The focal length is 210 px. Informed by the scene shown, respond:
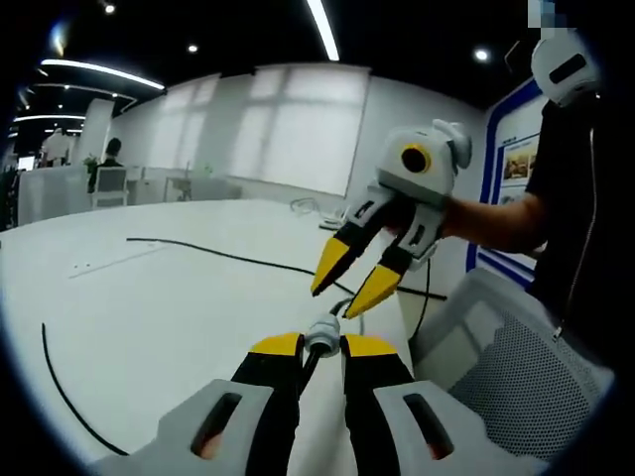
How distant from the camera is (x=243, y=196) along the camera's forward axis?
9.443 feet

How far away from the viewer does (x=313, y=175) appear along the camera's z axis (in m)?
2.594

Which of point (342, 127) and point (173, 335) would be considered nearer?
point (173, 335)

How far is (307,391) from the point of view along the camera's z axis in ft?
0.611

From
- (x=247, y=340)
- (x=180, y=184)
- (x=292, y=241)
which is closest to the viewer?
(x=247, y=340)

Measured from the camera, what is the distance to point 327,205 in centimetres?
260.9

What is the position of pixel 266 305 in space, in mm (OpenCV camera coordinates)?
(-92, 112, 339)

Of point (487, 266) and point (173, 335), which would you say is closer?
point (173, 335)

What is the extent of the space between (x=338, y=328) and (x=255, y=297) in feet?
0.859

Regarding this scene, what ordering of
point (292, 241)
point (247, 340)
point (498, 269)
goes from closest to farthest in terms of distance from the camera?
point (247, 340) < point (292, 241) < point (498, 269)

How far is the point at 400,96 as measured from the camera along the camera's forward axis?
2.053m

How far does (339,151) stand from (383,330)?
2473 mm

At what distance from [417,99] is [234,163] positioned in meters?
2.706

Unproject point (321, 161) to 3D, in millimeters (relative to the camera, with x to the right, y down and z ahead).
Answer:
(21, -1010, 2528)

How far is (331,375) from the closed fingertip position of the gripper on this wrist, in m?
0.146

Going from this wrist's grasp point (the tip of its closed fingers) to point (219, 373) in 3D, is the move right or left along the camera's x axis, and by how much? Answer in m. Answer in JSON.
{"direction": "left", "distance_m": 0.115}

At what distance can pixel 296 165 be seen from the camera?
261.2cm

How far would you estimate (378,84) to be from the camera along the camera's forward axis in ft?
6.825

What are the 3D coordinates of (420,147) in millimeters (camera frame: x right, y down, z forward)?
(82, -77, 147)

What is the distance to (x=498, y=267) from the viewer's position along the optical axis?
1500 millimetres

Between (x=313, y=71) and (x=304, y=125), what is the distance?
0.882 metres

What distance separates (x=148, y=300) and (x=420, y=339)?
18.12 inches

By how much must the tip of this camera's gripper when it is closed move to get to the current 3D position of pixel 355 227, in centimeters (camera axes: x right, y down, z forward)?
(2.8, -7.0, 6.8)

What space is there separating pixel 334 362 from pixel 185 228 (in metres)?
0.672

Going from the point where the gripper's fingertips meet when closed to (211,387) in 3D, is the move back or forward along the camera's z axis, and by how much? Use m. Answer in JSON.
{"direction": "back", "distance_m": 0.064}

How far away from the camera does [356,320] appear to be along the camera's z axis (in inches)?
13.69

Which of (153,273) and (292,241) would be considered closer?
(153,273)
